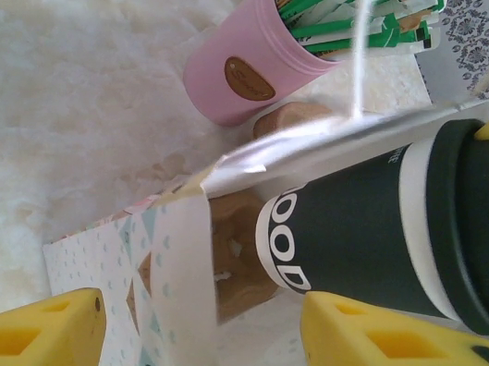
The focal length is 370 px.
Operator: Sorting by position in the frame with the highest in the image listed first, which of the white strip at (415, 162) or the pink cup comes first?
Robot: the pink cup
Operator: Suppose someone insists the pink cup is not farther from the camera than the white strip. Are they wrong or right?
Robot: wrong
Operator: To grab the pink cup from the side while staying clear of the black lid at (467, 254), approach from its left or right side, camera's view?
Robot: left
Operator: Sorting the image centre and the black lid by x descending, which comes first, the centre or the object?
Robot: the object
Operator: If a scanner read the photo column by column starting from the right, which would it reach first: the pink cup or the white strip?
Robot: the white strip
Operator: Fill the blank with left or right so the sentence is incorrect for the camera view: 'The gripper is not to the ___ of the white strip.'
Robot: left
